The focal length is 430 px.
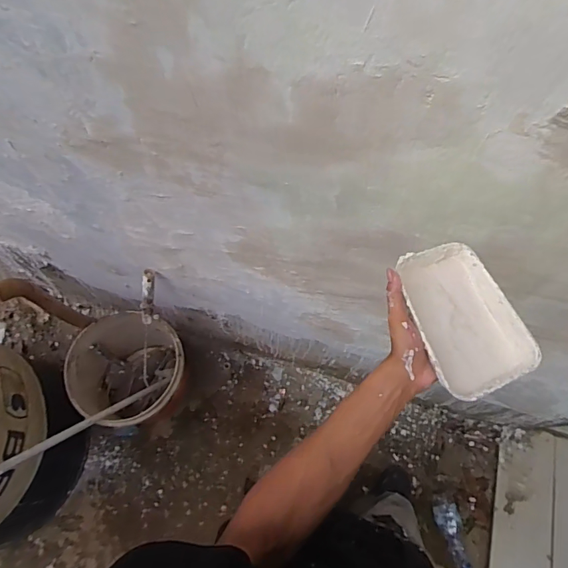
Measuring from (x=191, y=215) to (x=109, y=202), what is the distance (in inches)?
8.11

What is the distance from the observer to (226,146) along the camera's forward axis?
60.6 cm

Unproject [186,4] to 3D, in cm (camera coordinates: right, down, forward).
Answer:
(-9.9, -28.4, 43.0)

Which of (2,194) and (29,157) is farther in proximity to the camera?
(2,194)

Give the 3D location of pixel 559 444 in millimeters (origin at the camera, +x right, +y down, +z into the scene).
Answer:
(1032, 600, 1593)

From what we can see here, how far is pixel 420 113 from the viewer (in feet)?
1.51

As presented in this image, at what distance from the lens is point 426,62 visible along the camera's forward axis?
409mm

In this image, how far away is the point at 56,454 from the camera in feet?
4.44

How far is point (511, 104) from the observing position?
425mm

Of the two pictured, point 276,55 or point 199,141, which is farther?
point 199,141

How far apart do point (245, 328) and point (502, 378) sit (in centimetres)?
101.2

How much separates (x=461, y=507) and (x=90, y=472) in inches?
51.12

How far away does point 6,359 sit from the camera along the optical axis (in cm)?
109.2

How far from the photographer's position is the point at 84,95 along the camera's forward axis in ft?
1.94

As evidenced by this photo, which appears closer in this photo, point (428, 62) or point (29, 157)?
point (428, 62)

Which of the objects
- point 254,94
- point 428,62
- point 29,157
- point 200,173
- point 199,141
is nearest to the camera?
point 428,62

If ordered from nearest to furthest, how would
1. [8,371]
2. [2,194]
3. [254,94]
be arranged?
1. [254,94]
2. [2,194]
3. [8,371]

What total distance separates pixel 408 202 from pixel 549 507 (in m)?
1.49

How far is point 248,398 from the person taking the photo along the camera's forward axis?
162.5 centimetres

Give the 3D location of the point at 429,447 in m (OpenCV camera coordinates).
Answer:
(0.540, 0.605, 1.587)

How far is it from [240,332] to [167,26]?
1083mm

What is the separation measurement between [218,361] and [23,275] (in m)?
0.75

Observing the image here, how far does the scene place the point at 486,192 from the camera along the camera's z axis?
0.55 metres
